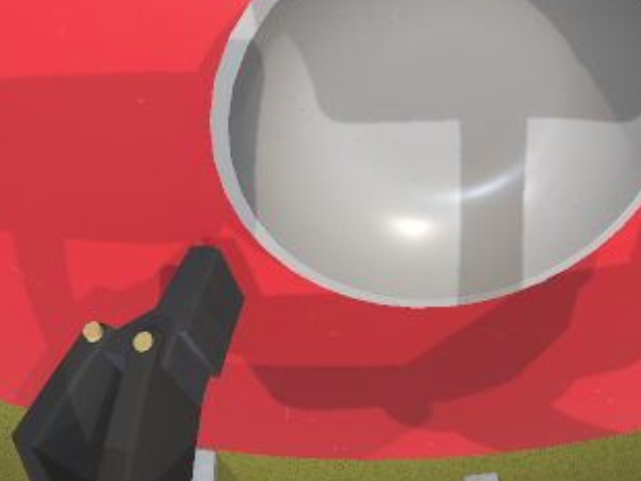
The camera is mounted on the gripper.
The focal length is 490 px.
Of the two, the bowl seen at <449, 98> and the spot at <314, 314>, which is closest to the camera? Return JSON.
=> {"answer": "bowl seen at <449, 98>"}
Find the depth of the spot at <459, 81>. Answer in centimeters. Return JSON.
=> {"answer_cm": 9}
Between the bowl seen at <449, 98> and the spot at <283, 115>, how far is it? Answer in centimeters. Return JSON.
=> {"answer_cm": 3}
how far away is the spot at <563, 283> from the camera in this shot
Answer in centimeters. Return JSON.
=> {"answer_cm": 14}
